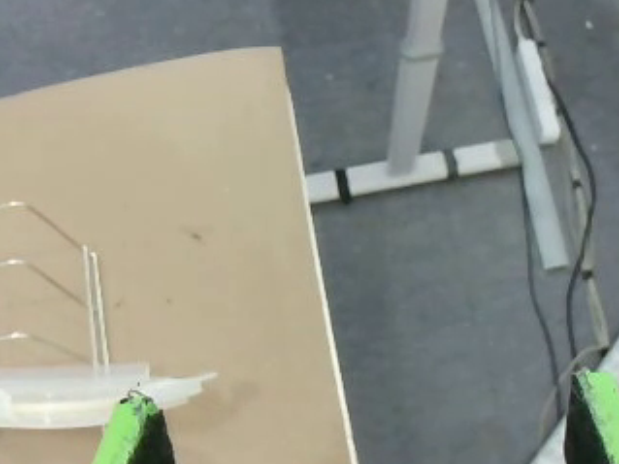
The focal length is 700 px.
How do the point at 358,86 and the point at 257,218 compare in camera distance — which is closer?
the point at 257,218

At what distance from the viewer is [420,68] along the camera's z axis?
117.2 centimetres

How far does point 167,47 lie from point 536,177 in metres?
0.957

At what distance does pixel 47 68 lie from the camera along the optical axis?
1.709 meters

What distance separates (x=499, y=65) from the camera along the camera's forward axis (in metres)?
1.727

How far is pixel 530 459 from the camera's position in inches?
51.88

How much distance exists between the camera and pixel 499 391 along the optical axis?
138.1cm

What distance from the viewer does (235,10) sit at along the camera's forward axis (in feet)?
5.785

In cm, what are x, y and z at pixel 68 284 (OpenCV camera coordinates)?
(-16.4, 3.5, 46.1)

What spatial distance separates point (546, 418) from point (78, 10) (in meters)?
1.554

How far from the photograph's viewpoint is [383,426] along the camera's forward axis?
1372 mm

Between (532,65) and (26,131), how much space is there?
1458 mm

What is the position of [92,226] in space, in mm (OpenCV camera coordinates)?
(-153, -4, 479)

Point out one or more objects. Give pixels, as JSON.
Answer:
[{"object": "wire rack", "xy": [16, 311]}]

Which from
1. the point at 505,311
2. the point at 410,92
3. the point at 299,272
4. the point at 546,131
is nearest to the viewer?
the point at 299,272

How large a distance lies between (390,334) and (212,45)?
836 mm

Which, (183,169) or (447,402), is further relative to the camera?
(447,402)

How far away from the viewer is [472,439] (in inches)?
53.02
